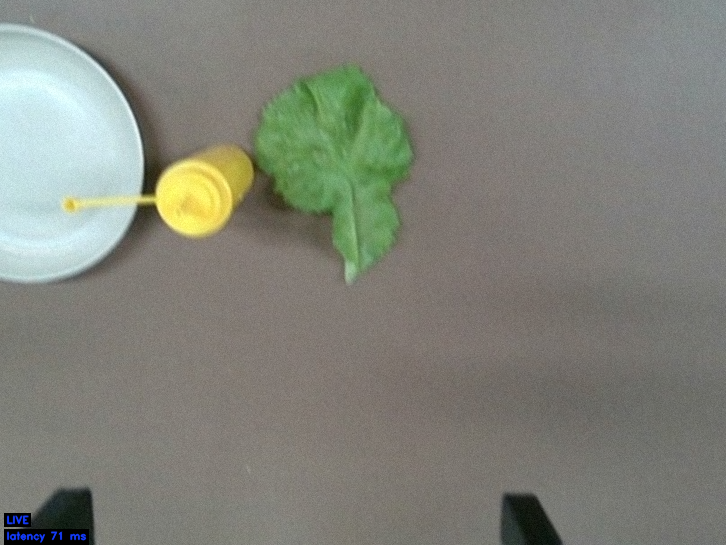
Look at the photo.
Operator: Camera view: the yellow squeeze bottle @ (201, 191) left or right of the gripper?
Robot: left
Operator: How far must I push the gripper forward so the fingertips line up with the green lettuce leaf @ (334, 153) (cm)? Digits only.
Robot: 40.4
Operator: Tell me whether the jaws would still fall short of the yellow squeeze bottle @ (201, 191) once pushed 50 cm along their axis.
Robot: No.
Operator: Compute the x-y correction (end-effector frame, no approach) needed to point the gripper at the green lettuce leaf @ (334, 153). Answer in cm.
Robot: right 0.3; up 9.5
